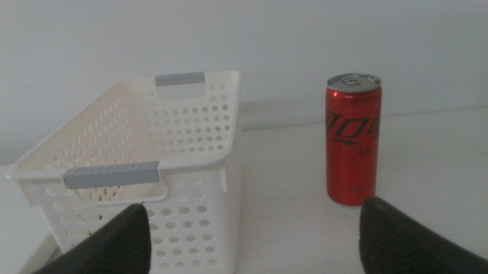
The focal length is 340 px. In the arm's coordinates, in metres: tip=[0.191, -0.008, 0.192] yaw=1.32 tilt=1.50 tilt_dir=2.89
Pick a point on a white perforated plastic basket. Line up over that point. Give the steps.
White perforated plastic basket: pixel (194, 144)
Going straight down, the gripper lands: below the picture
Gap right in the picture ≈ -0.090 m
Gap up in the picture ≈ 0.384 m
Picture right, in the arm's axes = (cos(yaw), sin(yaw)) = (cos(1.32), sin(1.32)) = (0.248, 0.969)
Picture up, in the arm's axes = (-sin(yaw), cos(yaw)) = (-0.969, 0.248)
Move = gap right · picture right + gap up · picture up = -0.090 · (0.248, 0.969) + 0.384 · (-0.969, 0.248) = (-0.394, 0.008) m
Target = tip + move = (0.191, -0.008) + (-0.394, 0.008) = (-0.203, 0.000) m
Length of the move = √((-0.394)² + 0.008²) = 0.394 m
Lined up already (within 0.02 m)? 0.394 ≥ 0.02, so no
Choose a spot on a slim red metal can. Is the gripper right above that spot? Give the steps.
Slim red metal can: pixel (352, 141)
Going straight down, the gripper lands: below the picture
Gap right in the picture ≈ 0.101 m
Gap up in the picture ≈ 0.218 m
Picture right, in the arm's axes = (cos(yaw), sin(yaw)) = (cos(1.32), sin(1.32)) = (0.248, 0.969)
Picture up, in the arm's axes = (-sin(yaw), cos(yaw)) = (-0.969, 0.248)
Move = gap right · picture right + gap up · picture up = 0.101 · (0.248, 0.969) + 0.218 · (-0.969, 0.248) = (-0.186, 0.152) m
Target = tip + move = (0.191, -0.008) + (-0.186, 0.152) = (0.005, 0.144) m
Length of the move = √((-0.186)² + 0.152²) = 0.240 m
Lined up (within 0.02 m)? 0.240 ≥ 0.02, so no
